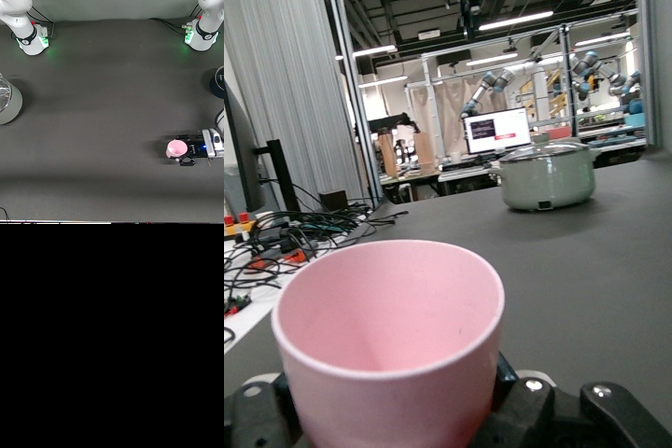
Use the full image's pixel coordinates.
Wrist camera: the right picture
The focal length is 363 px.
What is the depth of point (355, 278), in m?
0.133
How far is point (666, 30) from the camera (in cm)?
128.0
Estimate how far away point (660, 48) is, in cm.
133.6
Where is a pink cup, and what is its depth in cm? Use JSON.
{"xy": [389, 336], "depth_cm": 14.3}
